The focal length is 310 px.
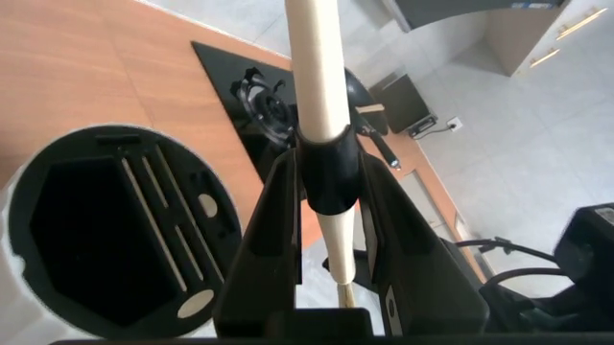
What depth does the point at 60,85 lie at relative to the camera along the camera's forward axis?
403 millimetres

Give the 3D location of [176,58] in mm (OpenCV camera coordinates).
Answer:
(-269, -243, 639)

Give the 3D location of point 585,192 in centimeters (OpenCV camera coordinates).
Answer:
(157.3, 9.0, 171.1)

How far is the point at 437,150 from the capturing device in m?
2.01

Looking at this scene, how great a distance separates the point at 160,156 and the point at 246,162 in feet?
1.44

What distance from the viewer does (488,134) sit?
1.88m

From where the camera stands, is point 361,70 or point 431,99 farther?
point 431,99

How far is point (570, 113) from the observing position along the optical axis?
169.8 centimetres

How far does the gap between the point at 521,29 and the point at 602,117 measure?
862mm

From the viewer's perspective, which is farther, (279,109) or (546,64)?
(546,64)

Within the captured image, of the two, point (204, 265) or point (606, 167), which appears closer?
point (204, 265)

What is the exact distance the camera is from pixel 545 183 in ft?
5.86

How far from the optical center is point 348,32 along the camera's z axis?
111.2 cm

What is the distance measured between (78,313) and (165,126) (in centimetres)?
42.2

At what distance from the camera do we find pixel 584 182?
67.26 inches

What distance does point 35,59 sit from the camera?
39.1 centimetres

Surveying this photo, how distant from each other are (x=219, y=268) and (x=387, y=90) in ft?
5.44

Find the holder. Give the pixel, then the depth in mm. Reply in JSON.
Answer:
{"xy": [19, 192], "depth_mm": 147}
